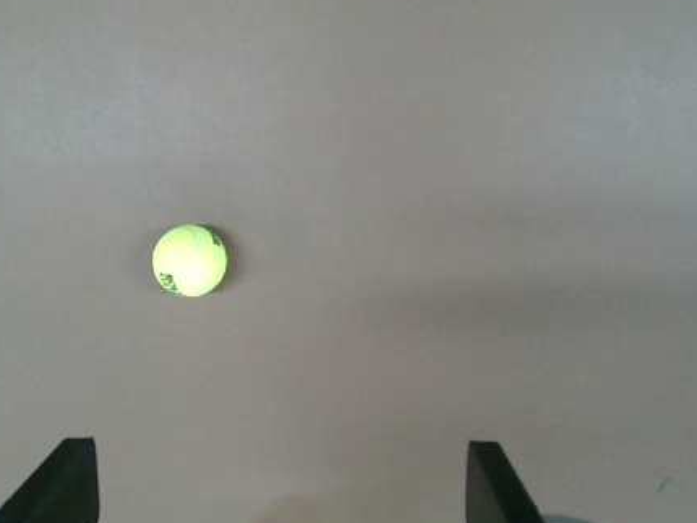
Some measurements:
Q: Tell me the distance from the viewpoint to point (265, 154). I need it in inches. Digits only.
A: 24.0
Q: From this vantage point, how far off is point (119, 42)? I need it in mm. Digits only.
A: 585
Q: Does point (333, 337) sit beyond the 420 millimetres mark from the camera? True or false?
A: true
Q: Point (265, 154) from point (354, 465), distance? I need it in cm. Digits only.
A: 33.6
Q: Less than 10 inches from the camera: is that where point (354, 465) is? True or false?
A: false
